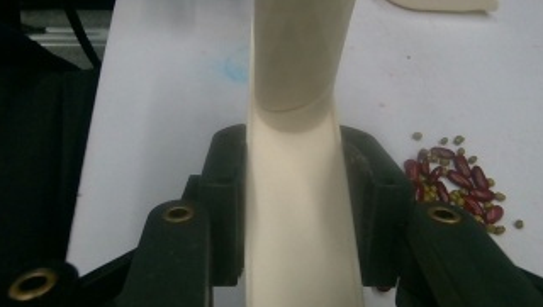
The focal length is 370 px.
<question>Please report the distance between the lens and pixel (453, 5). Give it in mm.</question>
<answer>320</answer>
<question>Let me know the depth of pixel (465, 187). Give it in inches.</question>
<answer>8.3</answer>
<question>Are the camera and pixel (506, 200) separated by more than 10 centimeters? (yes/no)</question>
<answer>yes</answer>
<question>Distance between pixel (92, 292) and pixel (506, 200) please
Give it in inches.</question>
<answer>8.6</answer>
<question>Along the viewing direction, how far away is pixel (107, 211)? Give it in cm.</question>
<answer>17.8</answer>
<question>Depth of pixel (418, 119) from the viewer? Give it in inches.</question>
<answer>9.5</answer>
